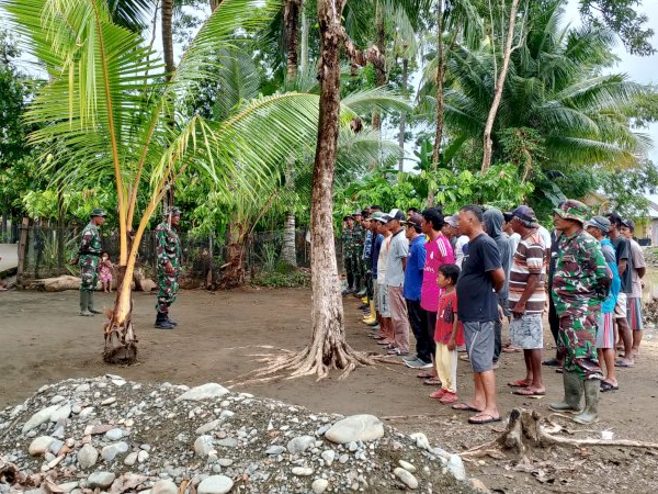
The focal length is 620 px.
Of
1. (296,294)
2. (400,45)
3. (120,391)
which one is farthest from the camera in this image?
(400,45)

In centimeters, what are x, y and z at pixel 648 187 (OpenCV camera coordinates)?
(1428, -267, 2758)

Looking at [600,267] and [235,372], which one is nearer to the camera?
[600,267]

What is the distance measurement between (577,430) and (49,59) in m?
5.89

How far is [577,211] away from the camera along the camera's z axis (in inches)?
203

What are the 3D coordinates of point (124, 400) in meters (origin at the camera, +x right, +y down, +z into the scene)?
(-1.48, 1.11, 4.49)

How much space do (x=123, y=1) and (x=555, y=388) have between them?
9024 millimetres

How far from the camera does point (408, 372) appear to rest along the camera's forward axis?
6823 millimetres

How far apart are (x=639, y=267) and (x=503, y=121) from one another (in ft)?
42.8

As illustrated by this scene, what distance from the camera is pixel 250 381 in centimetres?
635

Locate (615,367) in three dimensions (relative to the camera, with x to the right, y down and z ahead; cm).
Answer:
(336, 141, 724)

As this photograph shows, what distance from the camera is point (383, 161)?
677 inches

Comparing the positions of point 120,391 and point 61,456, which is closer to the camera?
point 61,456

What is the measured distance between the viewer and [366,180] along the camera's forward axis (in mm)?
14366

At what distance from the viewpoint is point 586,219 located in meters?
5.20

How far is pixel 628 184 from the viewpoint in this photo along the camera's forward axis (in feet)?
90.5

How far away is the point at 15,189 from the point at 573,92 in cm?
1594

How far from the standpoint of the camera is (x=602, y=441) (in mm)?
4422

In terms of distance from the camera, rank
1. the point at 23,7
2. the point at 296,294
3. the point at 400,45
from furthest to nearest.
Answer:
the point at 400,45 → the point at 296,294 → the point at 23,7

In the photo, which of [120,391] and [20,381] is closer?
[120,391]

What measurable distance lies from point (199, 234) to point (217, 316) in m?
4.17

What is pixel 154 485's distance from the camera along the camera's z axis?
3480 millimetres

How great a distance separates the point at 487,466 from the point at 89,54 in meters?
4.28
